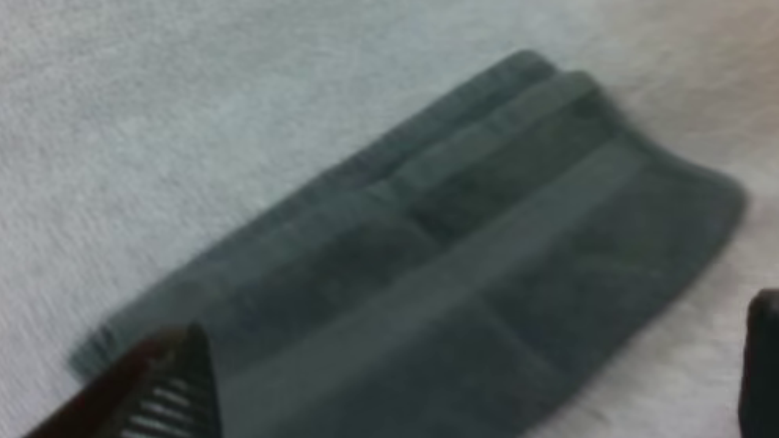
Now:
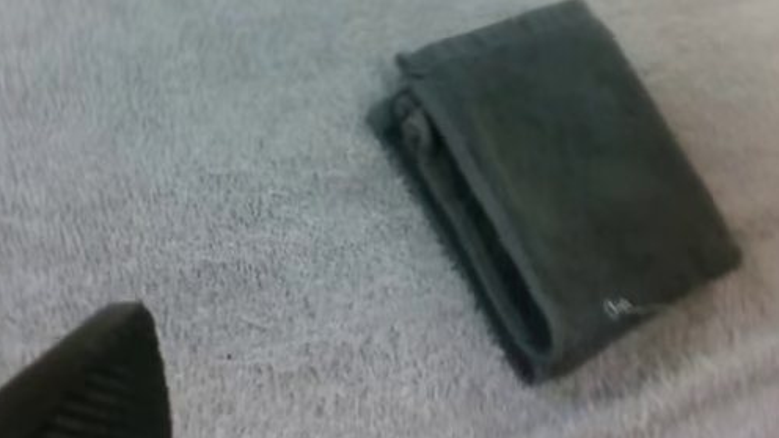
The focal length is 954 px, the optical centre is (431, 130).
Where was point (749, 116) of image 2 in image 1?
[752, 97]
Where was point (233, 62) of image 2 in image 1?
[234, 220]
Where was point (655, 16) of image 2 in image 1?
[629, 31]
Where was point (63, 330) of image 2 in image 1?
out of view
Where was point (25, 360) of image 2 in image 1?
out of view
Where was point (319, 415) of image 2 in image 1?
out of view
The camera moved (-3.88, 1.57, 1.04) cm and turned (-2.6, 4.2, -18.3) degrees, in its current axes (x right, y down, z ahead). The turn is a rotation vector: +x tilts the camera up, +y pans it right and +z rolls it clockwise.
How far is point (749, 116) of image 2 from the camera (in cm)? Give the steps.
Match in image 1: (752, 97)
Lens distortion: small
Corrected for the turn = (752, 97) rotated by (2.6, -4.2, 18.3) degrees = (678, 145)
Parallax in x = 678 - 749 = -71 px
Pixels from centre = 678 - 431 = 247 px
Depth = (focal length · move right - pixels from centre · move ahead) / parallax = (954 · (-3.88) - 247 · 1.04) / (-71) = (-3701.52 - 256.88) / (-71) = -3958.4 / (-71) = 55.8 cm
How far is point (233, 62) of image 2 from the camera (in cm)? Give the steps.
Match in image 1: (234, 220)
Lens distortion: small
Corrected for the turn = (234, 220) rotated by (2.6, -4.2, 18.3) degrees = (150, 100)
Parallax in x = 150 - 233 = -83 px
Pixels from centre = 150 - 431 = -281 px
Depth = (focal length · move right - pixels from centre · move ahead) / parallax = (954 · (-3.88) - (-281) · 1.04) / (-83) = (-3701.52 - (-292.24)) / (-83) = -3409.28 / (-83) = 41.1 cm
